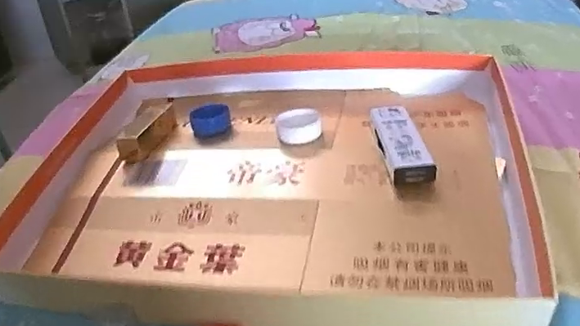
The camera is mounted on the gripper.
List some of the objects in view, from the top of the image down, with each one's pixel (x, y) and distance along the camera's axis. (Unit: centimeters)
blue bottle cap: [208, 121], 33.8 cm
small gold box: [153, 122], 33.4 cm
white bottle cap: [303, 126], 32.0 cm
small white box: [408, 159], 28.0 cm

